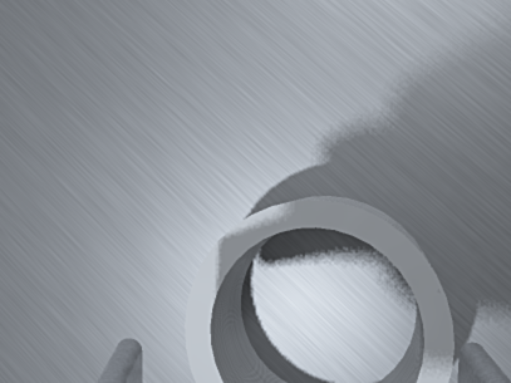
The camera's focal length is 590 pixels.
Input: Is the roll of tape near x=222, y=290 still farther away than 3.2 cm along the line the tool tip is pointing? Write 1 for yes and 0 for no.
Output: 1
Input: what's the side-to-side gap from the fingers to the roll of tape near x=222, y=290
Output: About 0.025 m left, I think.
